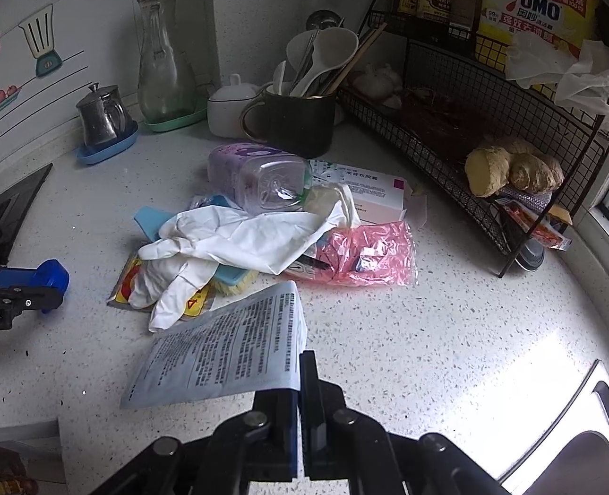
- How far away does the spot at 253,52 sit from the point where this was shot?
- 38.1 centimetres
- In this picture, how far from the camera is the spot at 510,168?
- 22.0 centimetres
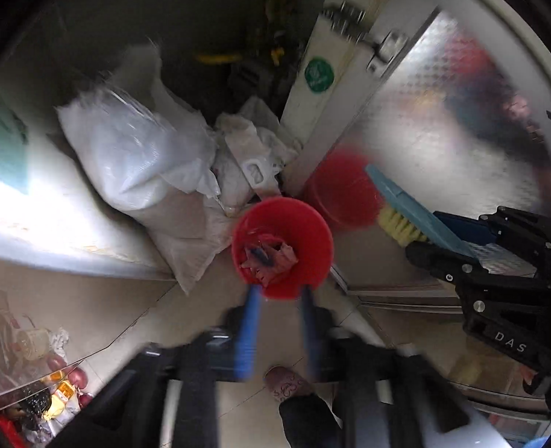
- How far away does the spot at 450,195 sit from the point where this was shot?
- 20.9 centimetres
- In this picture, how far from the camera is the spot at 211,348?
- 7.6 centimetres
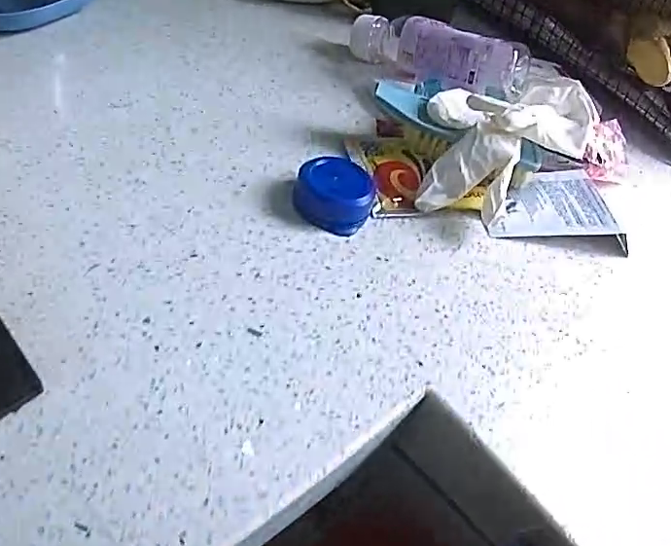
- How far away does the spot at 596,291 sit from the point where this was shot?
- 34.2 centimetres
- In this picture, how far from the camera is the spot at 47,215?
- 27.8 centimetres
